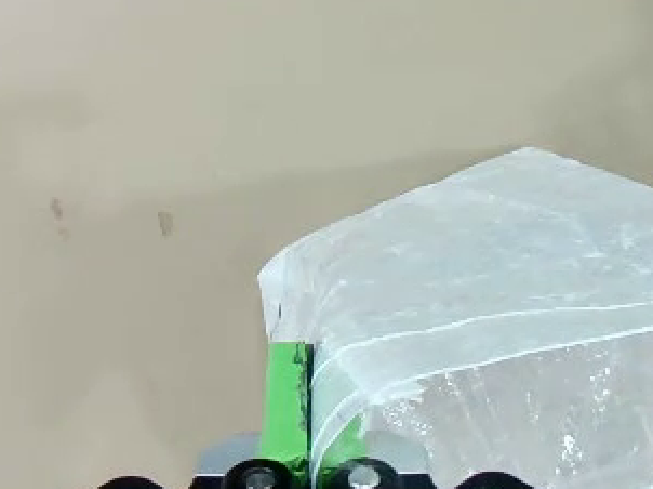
Query: Report the point-to-point distance between pixel column 210, row 236 and pixel column 619, row 154. Measure in mm. Just the number.
Result: 248
Query: Report the point-to-point distance between pixel column 582, row 100 and pixel column 169, row 399. Measure in mm. Just the number.
Result: 295
Query: Report the point-to-point distance between pixel column 94, row 46 and pixel column 638, row 57. Measure in mm. Just the number.
Result: 325
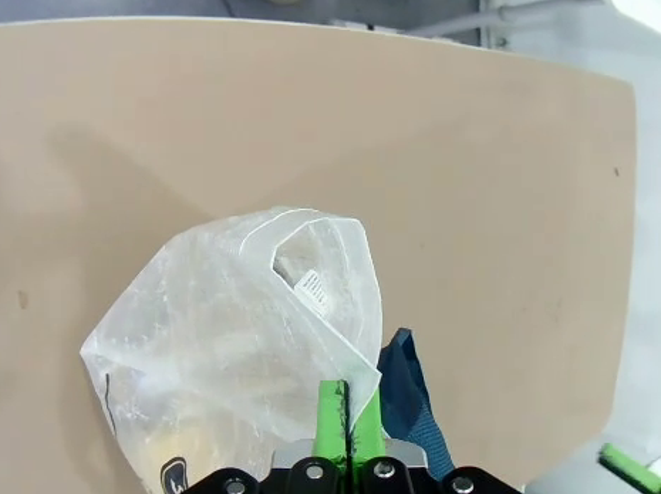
Query: Report the point-to-point distance between pixel column 553, row 453 and pixel column 658, row 413. Measure in mm. Just the number.
Result: 815
Query: Report the point-to-point distance between pixel column 60, row 398 and pixel column 104, row 267. Measure in mm. Just the number.
Result: 104
Query: Report the point-to-point distance between pixel column 39, row 230 and pixel column 191, row 83. Measure in mm. Just the number.
Result: 151
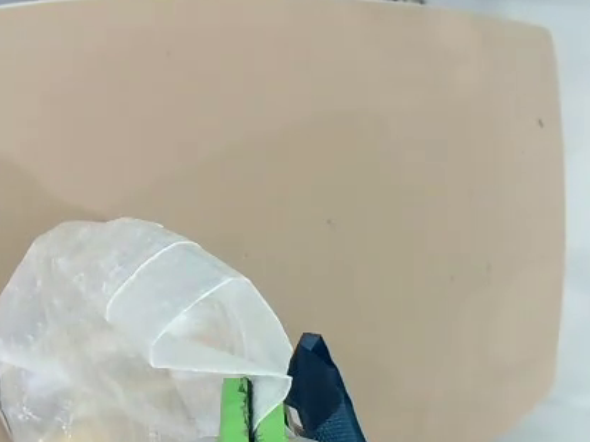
Query: Report the point-to-point distance between pixel column 131, row 97 and pixel column 226, row 235. Measure in mm. Just the number.
Result: 132
Query: Report the point-to-point distance between pixel column 539, row 270 and pixel column 319, row 195. Measure in mm. Just the number.
Result: 421
Query: Report the point-to-point distance between pixel column 258, row 283 and pixel column 276, row 20. Measure in mm. Just the number.
Result: 224
